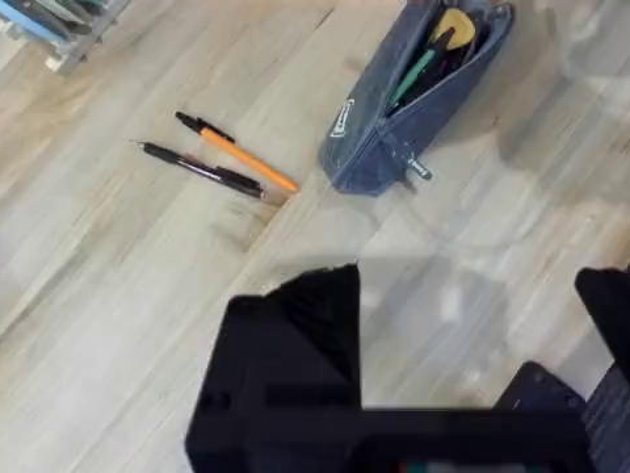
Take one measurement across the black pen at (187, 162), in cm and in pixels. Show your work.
Actual span ≈ 14.6 cm
Edge pixels: (134, 141), (265, 193)
Span in the image = √((265 - 134)² + (193 - 141)²) = 141 px
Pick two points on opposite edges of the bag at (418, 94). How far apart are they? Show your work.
Actual span ≈ 9.0 cm
Edge pixels: (367, 67), (453, 113)
Span in the image = √((453 - 367)² + (113 - 67)²) = 98 px
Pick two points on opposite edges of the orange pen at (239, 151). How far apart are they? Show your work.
Actual span ≈ 14.6 cm
Edge pixels: (176, 111), (297, 188)
Span in the image = √((297 - 176)² + (188 - 111)²) = 143 px
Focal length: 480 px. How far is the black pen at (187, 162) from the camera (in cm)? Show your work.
Depth = focal length · actual span / span in the image = 480 · 14.6 / 141 = 49.7 cm
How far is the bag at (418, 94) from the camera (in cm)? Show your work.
Depth = focal length · actual span / span in the image = 480 · 9.0 / 98 = 44.1 cm
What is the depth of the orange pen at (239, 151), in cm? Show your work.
Depth = focal length · actual span / span in the image = 480 · 14.6 / 143 = 49.0 cm
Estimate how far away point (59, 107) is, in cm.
49.0
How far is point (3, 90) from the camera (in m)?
0.491
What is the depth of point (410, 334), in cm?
47.4
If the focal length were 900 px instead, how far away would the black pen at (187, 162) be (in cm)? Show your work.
Depth = focal length · actual span / span in the image = 900 · 14.6 / 141 = 93.2 cm
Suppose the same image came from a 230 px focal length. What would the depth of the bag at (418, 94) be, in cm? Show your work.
Depth = focal length · actual span / span in the image = 230 · 9.0 / 98 = 21.1 cm
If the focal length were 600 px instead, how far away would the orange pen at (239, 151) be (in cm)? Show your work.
Depth = focal length · actual span / span in the image = 600 · 14.6 / 143 = 61.3 cm
